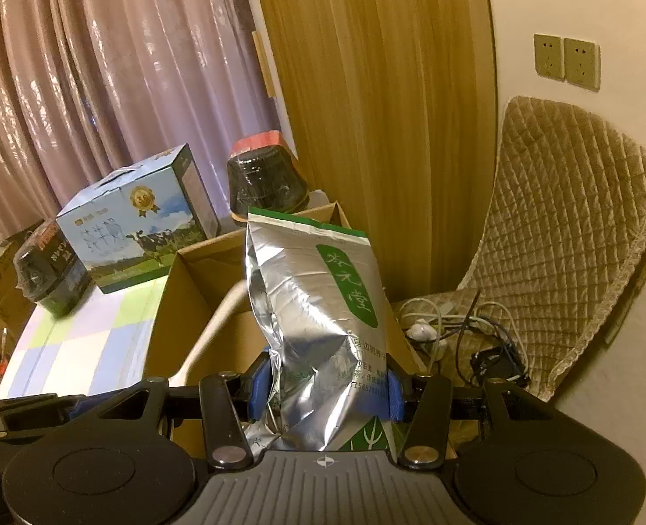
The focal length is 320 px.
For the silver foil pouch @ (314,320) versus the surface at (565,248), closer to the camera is the silver foil pouch @ (314,320).
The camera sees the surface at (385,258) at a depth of 89 cm.
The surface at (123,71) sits 109 cm from the camera.
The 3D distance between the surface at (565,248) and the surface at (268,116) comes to 126 cm.
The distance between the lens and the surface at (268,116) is 135 cm.
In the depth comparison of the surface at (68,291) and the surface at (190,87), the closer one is the surface at (68,291).
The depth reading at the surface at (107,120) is 117 cm.
